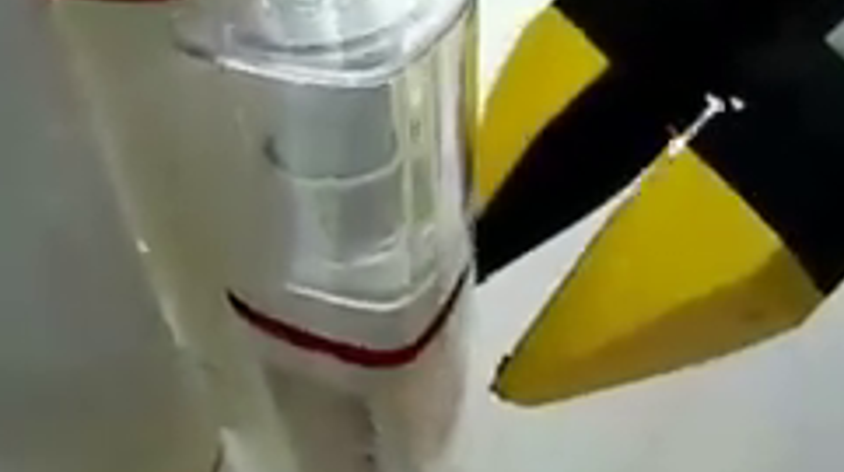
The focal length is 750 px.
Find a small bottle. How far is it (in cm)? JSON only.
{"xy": [330, 36], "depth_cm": 6.8}
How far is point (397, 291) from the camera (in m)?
0.081
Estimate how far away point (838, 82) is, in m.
0.076
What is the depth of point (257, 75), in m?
0.066
